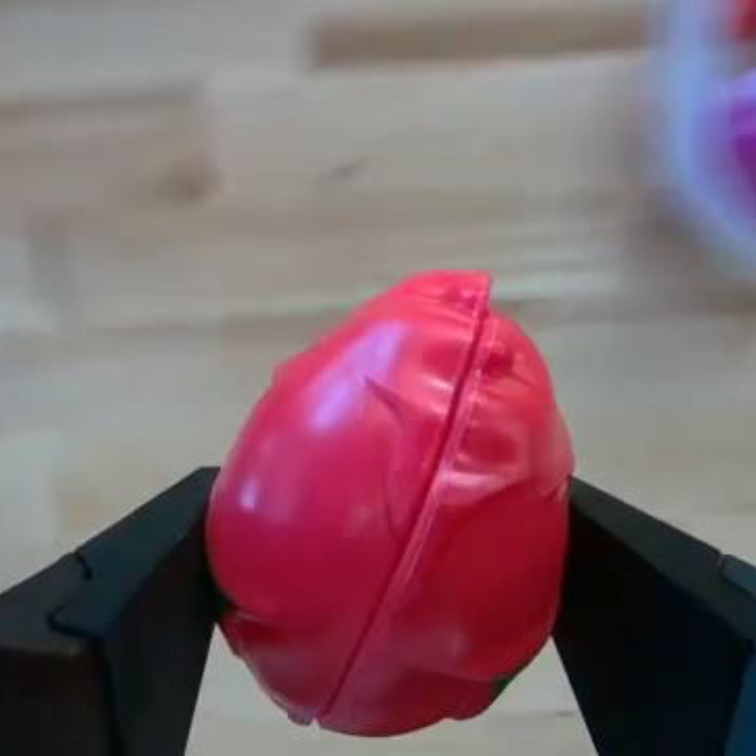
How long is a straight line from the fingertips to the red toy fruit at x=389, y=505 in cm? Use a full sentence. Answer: The gap between the jaw tips and the red toy fruit at x=389, y=505 is about 3.2 cm.
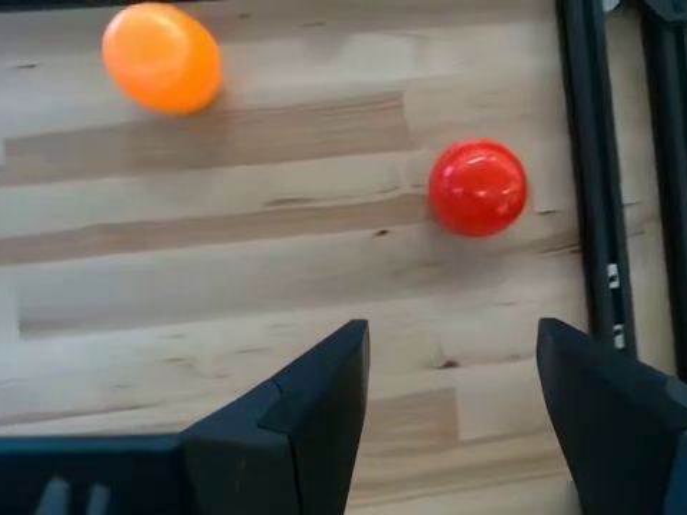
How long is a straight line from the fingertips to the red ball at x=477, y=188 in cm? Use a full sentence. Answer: The gap between the jaw tips and the red ball at x=477, y=188 is about 15.1 cm.
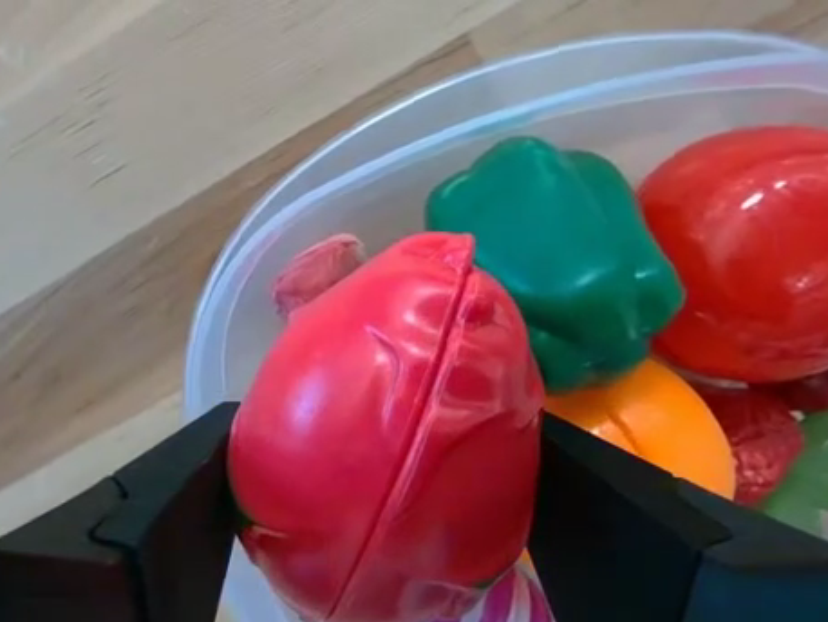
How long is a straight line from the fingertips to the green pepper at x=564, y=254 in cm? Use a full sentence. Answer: The gap between the jaw tips and the green pepper at x=564, y=254 is about 4.6 cm.
